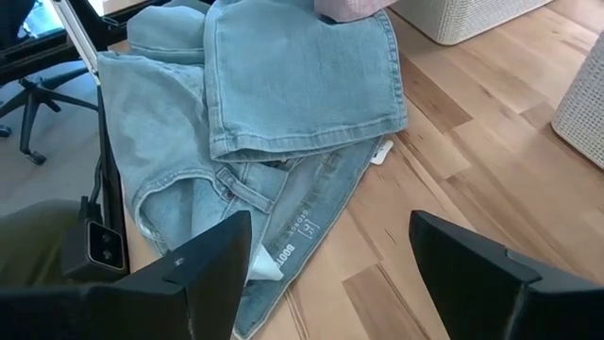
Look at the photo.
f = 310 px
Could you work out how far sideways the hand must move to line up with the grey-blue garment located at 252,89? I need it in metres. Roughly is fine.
0.06 metres left
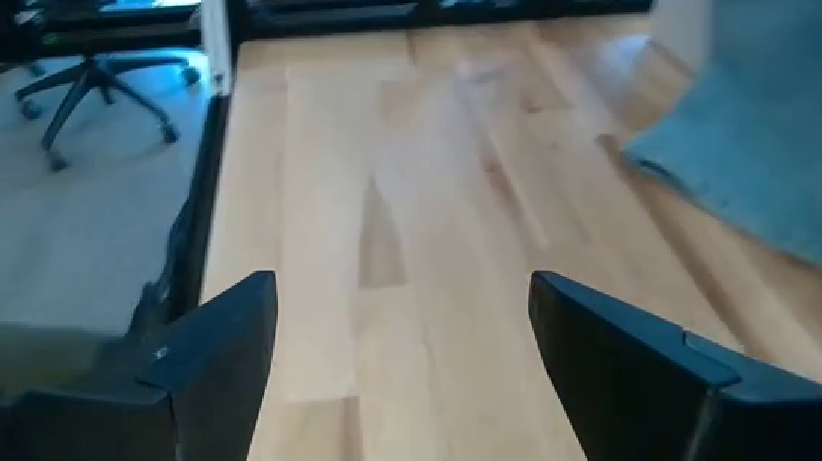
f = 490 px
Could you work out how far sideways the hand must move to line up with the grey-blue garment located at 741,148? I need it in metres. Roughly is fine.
0.27 metres right
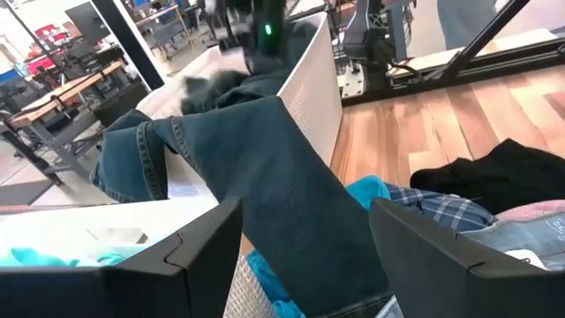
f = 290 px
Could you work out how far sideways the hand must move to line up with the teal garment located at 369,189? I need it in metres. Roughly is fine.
0.10 metres right
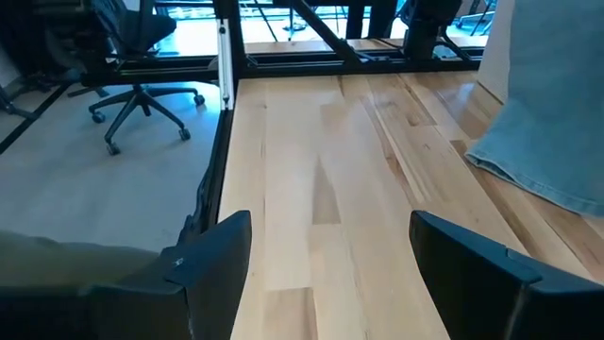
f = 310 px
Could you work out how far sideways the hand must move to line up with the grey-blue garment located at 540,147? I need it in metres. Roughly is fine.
0.29 metres right
